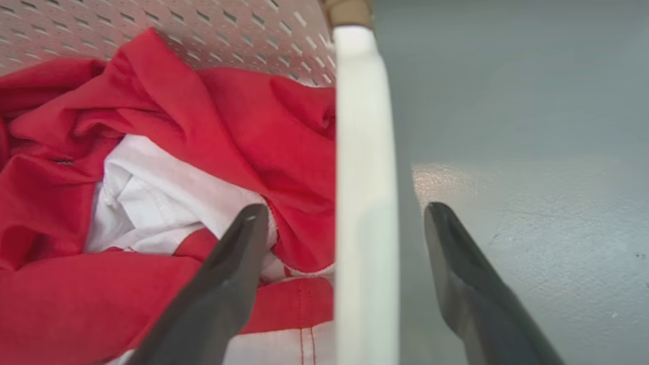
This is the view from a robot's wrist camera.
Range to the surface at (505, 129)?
Somewhere near 0.198m.
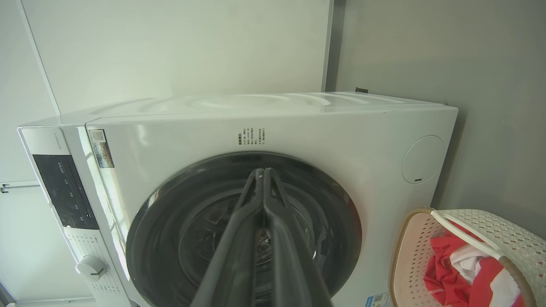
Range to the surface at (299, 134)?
Somewhere near 0.392m.
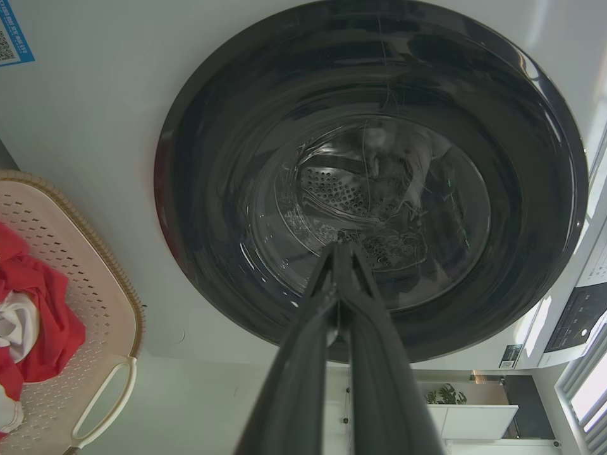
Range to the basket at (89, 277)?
Somewhere near 0.428m.
